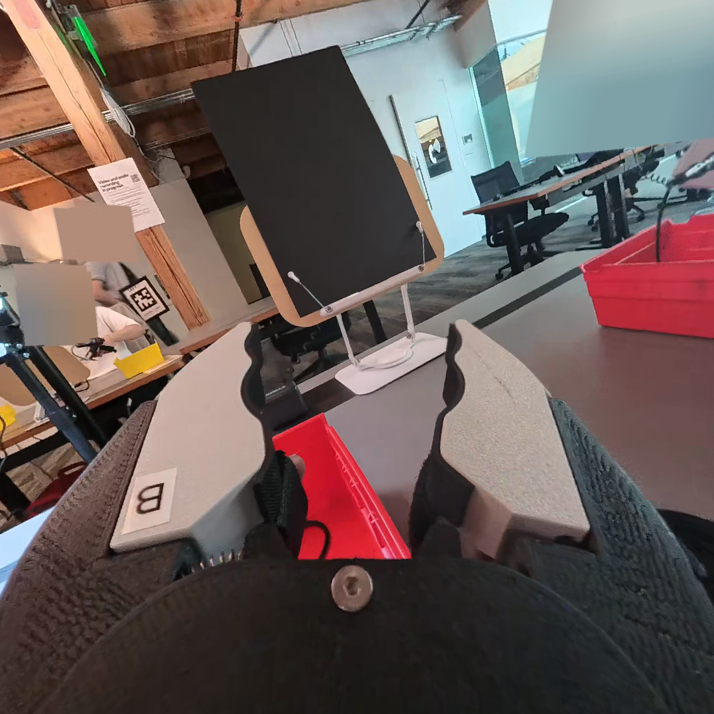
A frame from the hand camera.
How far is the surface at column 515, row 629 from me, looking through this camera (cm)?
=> ~4.6 cm
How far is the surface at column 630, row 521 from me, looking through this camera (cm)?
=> ~6.2 cm
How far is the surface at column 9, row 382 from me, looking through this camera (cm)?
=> ~153.7 cm
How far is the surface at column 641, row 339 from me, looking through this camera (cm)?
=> ~47.2 cm
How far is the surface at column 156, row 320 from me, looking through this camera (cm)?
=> ~282.6 cm
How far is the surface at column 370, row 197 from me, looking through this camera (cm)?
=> ~63.1 cm
